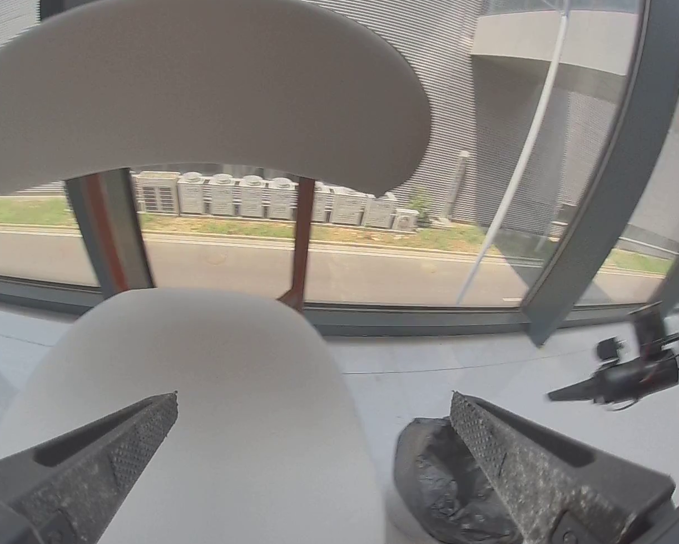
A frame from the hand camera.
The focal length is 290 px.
delta depth the spot at pixel (297, 295) vs the spot at pixel (286, 398)?
Answer: 18.5 cm.
Given the spot at pixel (396, 516) and the spot at pixel (505, 233), return the one closer to the camera.
Answer: The spot at pixel (396, 516).
Identify whichever of the spot at pixel (420, 456) and the spot at pixel (489, 333) lies farther from the camera.
Answer: The spot at pixel (489, 333).
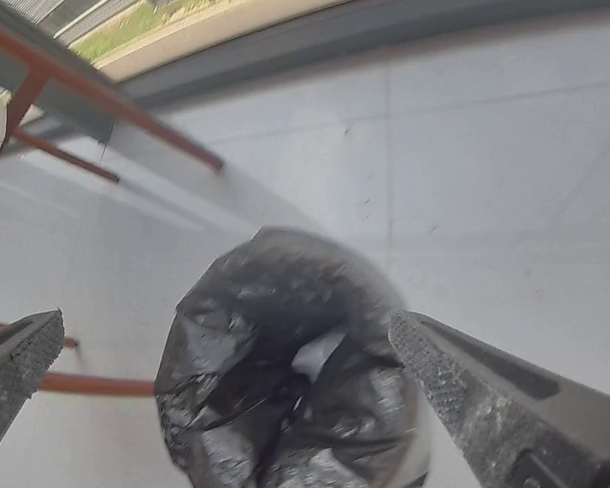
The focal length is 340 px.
delta depth the spot at pixel (141, 196) vs the spot at pixel (447, 301)?
Answer: 26.7 cm.
Given the spot at pixel (332, 101) and the spot at pixel (475, 318), return the one closer to the camera.
Answer: The spot at pixel (475, 318).
